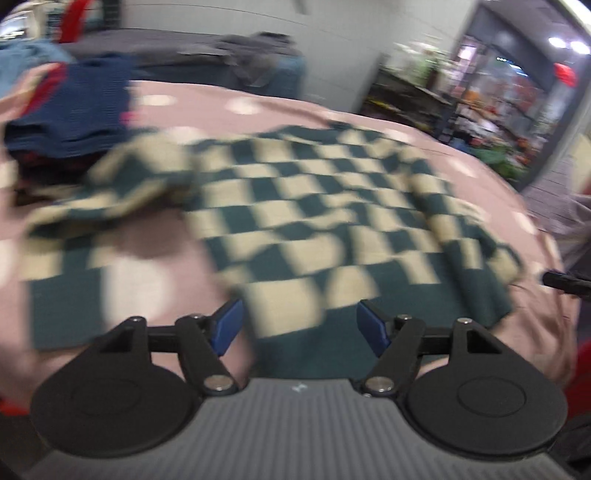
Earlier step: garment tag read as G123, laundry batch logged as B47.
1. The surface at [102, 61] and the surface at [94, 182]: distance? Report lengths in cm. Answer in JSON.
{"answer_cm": 22.3}
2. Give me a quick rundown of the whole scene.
A checked long-sleeved garment is spread on a pink cover with pale dots, with a pile of dark clothes off to the left. Two dark gripper fingers with blue tips are in the foreground. The background is blurry, with a pale wall, more fabric and a cluttered area on the right.
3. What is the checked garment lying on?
It's lying on a pink cover with pale dots.
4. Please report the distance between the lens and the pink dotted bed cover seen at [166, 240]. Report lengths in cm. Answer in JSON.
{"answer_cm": 25.8}
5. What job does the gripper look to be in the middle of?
It looks like a clothes-handling job, probably folding a garment laid out flat.
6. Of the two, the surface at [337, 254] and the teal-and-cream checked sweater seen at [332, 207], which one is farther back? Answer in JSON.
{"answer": "teal-and-cream checked sweater seen at [332, 207]"}
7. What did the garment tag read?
The garment tag read G123.
